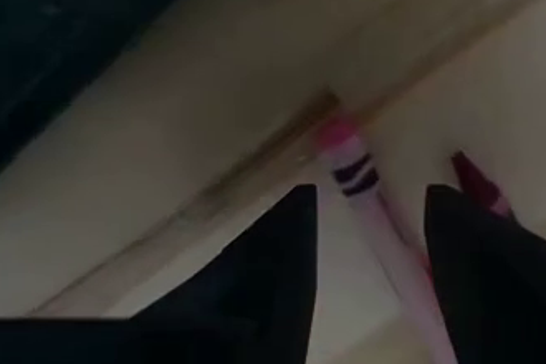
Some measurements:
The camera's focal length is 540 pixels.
**From the tips of the fingers, how far is it to the black basket seen at (47, 12)? (Unit: m) Round it.**
~0.08 metres

**What distance along the pointing axis separates the jaws from the pink crayon seen at (368, 219)? (Unit: m) Round it.**
~0.01 metres

